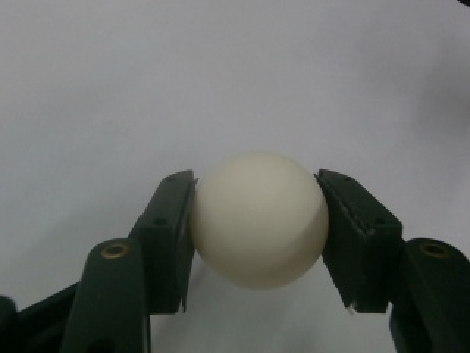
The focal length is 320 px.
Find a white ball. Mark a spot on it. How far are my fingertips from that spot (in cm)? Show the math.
Where the fingertips would meet: at (251, 197), depth ≈ 11.4 cm
White ball: at (260, 212), depth ≈ 7.1 cm
Forward = object depth - fingertip depth = 7.1 - 11.4 = -4.3 cm
Right of the fingertips ≈ -0.2 cm
Down from the fingertips ≈ 0.0 cm
Total distance = √(forward² + right² + down²) = √((-4.3)² + (-0.2)² + 0.0²) = 4.3 cm
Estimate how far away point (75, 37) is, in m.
0.19
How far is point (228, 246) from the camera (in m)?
0.07
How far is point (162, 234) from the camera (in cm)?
6.5
